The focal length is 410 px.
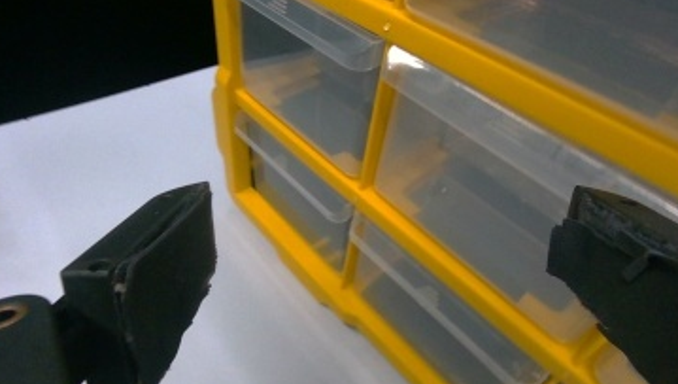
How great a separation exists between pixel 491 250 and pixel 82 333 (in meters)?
0.150

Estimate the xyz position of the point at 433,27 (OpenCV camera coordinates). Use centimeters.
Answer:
(3.3, -5.8, 14.3)

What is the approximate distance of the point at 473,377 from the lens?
21.9cm

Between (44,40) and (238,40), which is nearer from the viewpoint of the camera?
(238,40)

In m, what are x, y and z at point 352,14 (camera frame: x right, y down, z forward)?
(0.005, -0.072, 0.165)

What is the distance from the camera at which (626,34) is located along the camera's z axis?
0.338ft

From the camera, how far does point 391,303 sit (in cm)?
25.1

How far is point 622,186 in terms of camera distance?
11.5 centimetres

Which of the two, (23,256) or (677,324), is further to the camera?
(23,256)

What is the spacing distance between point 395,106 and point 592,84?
0.081 m

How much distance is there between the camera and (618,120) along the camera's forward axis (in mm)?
111

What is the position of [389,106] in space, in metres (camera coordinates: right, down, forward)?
(0.023, -0.038, 0.181)

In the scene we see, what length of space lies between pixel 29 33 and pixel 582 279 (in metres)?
1.030

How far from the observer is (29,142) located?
0.391 m

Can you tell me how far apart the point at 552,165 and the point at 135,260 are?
11.7cm

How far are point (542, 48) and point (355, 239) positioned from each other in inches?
5.45

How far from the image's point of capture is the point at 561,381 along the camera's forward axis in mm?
164

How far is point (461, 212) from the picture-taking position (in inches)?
6.94

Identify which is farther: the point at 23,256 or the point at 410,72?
the point at 23,256

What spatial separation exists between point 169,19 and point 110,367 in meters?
1.010

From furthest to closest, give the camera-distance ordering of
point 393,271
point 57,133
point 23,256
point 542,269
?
point 57,133, point 23,256, point 393,271, point 542,269

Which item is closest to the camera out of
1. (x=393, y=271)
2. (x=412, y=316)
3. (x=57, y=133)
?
(x=393, y=271)

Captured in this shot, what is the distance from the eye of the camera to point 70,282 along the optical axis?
0.201ft
